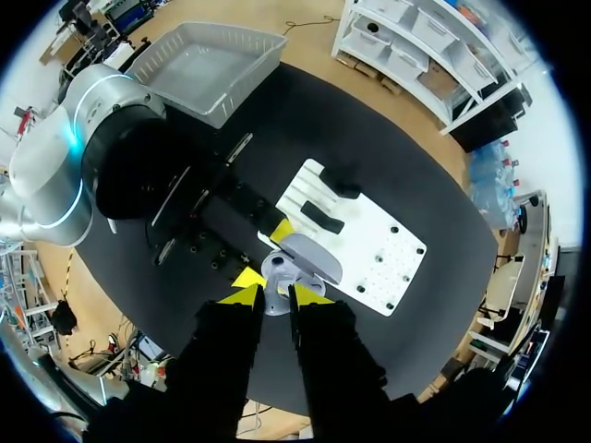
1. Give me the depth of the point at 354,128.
334mm.
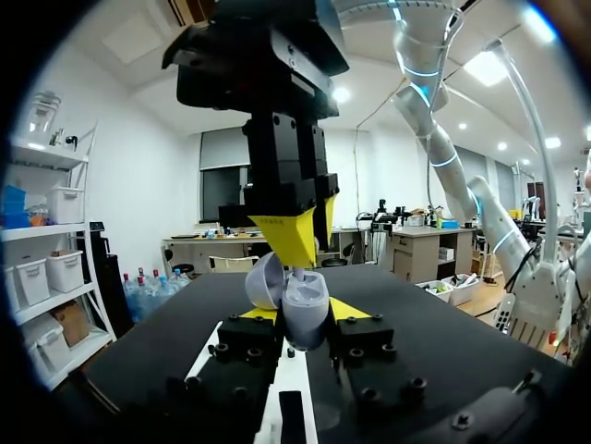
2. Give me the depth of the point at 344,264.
1995mm.
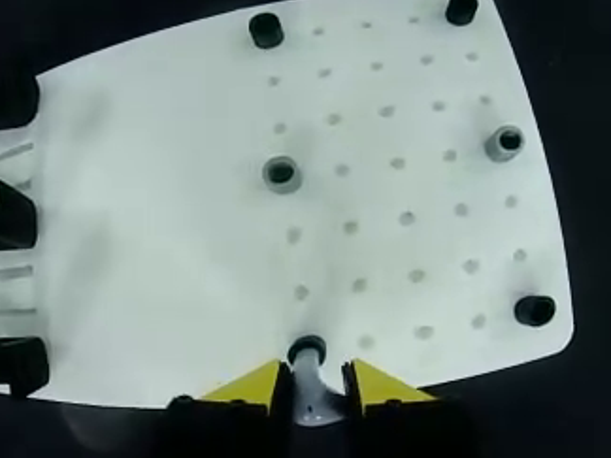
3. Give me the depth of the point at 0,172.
156mm.
